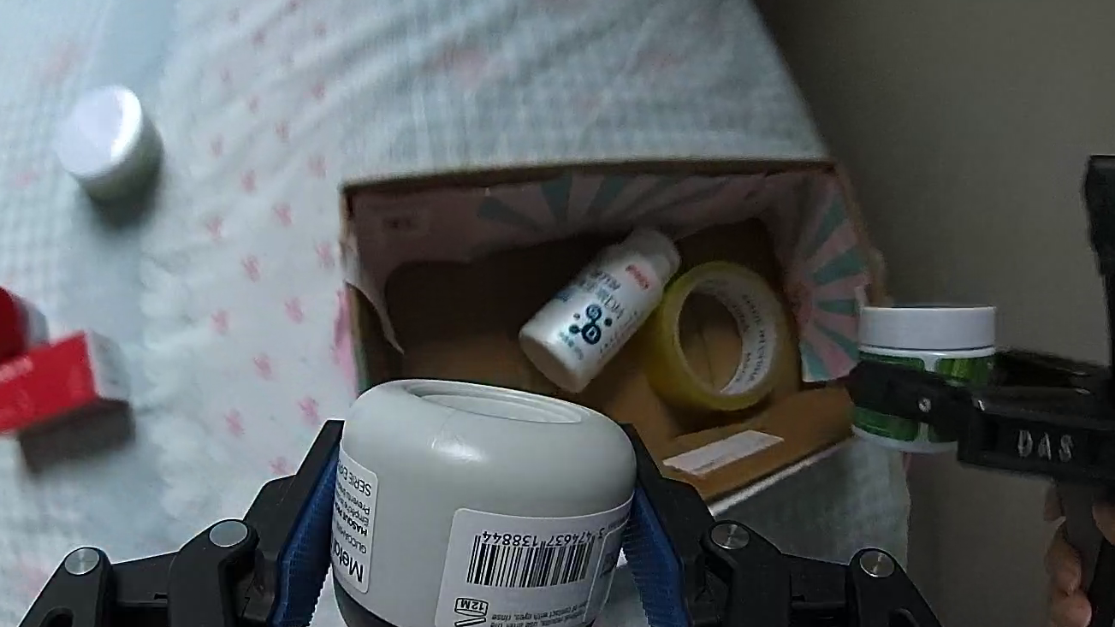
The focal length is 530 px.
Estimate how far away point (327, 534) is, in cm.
9.0
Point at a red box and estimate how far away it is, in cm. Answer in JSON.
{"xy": [64, 376], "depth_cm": 22.9}
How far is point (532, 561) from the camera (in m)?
0.074
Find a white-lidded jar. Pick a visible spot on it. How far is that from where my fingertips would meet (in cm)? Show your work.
Where the fingertips would meet: pixel (481, 439), depth ≈ 13.1 cm
White-lidded jar: pixel (611, 296), depth ≈ 28.8 cm
Forward = object depth - fingertip depth = 28.8 - 13.1 = 15.7 cm
Right of the fingertips ≈ 7.1 cm
Down from the fingertips ≈ -3.8 cm
Distance = sqrt(forward^2 + right^2 + down^2) = sqrt(15.7^2 + 7.1^2 + (-3.8)^2) = 17.6 cm
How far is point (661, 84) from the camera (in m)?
0.394
